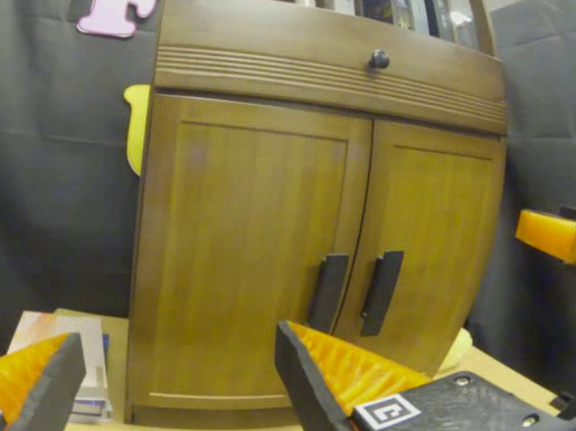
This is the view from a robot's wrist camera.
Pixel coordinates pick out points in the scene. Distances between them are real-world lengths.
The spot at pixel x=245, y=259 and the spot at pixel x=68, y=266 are 73 centimeters apart.
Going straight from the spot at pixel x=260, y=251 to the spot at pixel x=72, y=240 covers 72 centimeters.
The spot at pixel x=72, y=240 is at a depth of 91 centimeters.
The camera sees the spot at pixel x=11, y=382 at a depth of 8 centimeters.
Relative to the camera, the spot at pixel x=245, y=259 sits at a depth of 48 centimeters.
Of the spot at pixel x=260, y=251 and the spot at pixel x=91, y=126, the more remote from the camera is the spot at pixel x=91, y=126.
